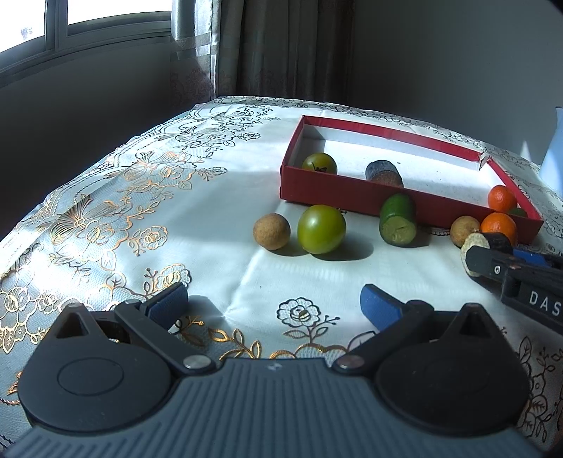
farther one between pixel [231, 316] and pixel [193, 105] ... pixel [193, 105]
pixel [386, 266] depth (inches) ... 6.9
pixel [411, 239] vs pixel [417, 326] depth delta (inches) ... 4.5
pixel [185, 62] distance from viewpoint (inches) ... 24.4
camera depth of pixel [271, 336] (inches) ... 5.1
